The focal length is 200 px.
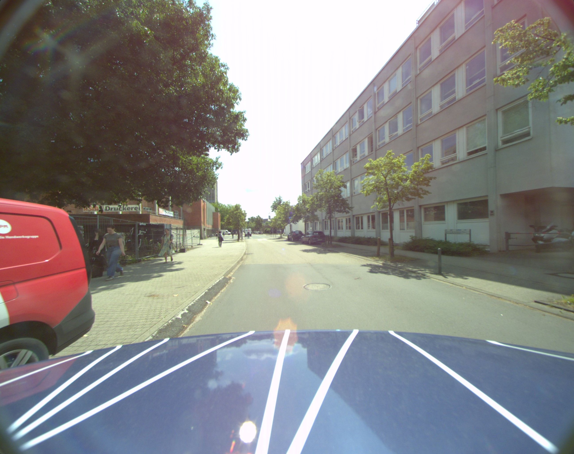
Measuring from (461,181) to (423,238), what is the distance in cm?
384

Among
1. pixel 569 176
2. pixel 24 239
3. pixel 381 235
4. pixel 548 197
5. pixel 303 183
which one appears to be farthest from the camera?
pixel 303 183

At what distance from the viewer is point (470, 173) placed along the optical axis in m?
11.3

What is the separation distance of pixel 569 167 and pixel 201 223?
47053 millimetres

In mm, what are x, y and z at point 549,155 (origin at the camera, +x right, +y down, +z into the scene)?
(10893, -3080, 8398)

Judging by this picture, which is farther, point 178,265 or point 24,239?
point 178,265

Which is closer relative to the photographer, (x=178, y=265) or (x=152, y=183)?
(x=178, y=265)

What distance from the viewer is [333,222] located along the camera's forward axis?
28569 millimetres

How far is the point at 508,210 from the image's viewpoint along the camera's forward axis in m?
10.2

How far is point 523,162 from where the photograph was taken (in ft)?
30.1

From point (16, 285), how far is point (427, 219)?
17772 mm

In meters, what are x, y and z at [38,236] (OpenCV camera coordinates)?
(-2.45, 0.07, 1.99)

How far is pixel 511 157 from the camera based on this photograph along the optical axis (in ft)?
31.4

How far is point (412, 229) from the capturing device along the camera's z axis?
15.7 metres

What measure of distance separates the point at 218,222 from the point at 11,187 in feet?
214

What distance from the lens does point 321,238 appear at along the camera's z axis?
20.8 m

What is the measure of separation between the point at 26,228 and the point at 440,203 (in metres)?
17.0

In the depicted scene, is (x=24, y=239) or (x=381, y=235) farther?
(x=381, y=235)

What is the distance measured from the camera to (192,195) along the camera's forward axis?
1752 centimetres

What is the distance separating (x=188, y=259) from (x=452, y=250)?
14.0 m

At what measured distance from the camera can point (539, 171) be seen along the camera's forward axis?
869cm

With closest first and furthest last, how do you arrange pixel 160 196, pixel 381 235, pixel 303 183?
pixel 160 196 < pixel 381 235 < pixel 303 183

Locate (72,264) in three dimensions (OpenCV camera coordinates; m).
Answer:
(-2.36, 0.39, 2.21)
